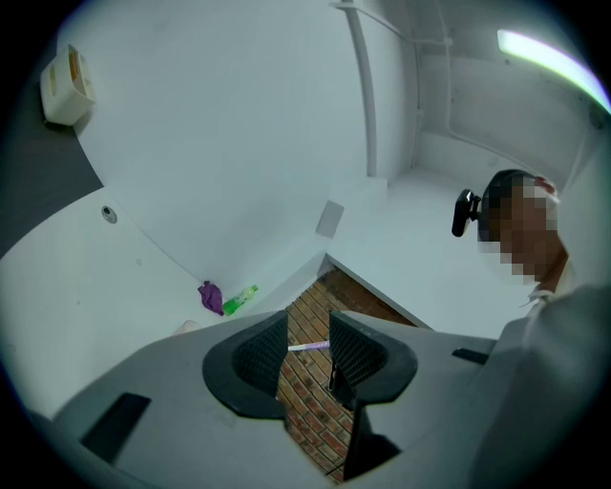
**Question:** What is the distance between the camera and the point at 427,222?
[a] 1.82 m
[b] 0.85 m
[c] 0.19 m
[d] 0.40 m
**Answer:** b

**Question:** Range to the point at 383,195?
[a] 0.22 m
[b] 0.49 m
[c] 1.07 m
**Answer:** c

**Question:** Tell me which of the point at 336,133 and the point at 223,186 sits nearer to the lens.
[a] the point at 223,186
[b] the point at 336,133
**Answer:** a

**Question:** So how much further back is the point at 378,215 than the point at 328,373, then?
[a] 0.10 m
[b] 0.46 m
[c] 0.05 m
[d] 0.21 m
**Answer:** b

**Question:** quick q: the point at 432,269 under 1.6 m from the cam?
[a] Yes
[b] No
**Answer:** a

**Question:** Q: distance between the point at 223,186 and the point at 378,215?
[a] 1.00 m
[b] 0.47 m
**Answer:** a

